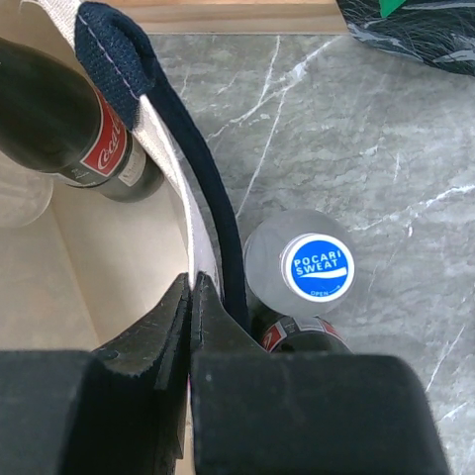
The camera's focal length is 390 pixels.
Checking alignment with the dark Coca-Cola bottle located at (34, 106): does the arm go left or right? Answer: With the gripper as reference, the dark Coca-Cola bottle located at (34, 106) sits to the left.
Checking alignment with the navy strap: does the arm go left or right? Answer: With the gripper as reference, the navy strap sits to the left.
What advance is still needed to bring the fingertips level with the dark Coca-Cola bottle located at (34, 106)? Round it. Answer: Only counting the approach direction, the dark Coca-Cola bottle located at (34, 106) is forward of the fingertip plane by 7 centimetres.
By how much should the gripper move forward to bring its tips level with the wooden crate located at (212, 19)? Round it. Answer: The axial distance from the jaws to the wooden crate is 30 centimetres.
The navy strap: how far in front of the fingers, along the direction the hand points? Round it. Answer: Looking down the gripper's axis, the fingertips are behind the navy strap by 5 centimetres.
